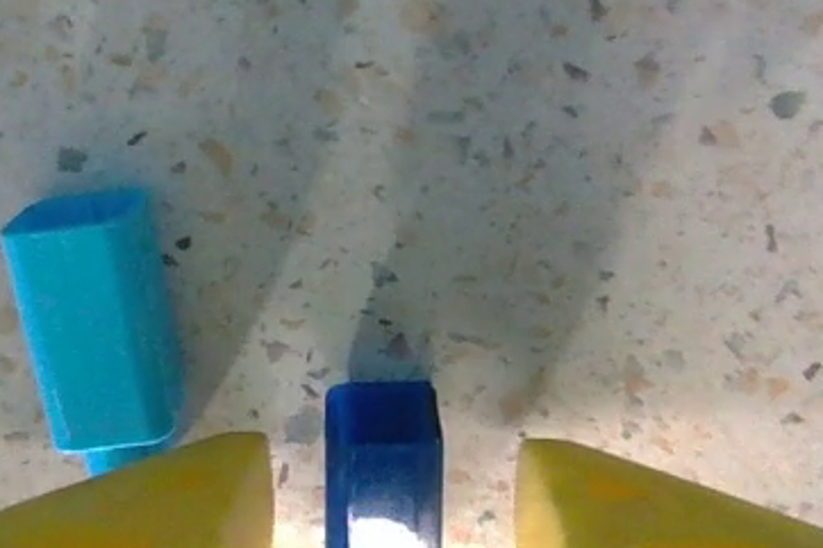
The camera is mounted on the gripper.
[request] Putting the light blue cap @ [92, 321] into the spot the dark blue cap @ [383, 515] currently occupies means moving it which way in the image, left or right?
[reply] right
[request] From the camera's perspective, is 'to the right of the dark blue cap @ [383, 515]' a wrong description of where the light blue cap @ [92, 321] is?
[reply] yes
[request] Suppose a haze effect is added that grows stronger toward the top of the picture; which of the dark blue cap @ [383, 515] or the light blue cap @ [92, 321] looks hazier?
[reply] the light blue cap
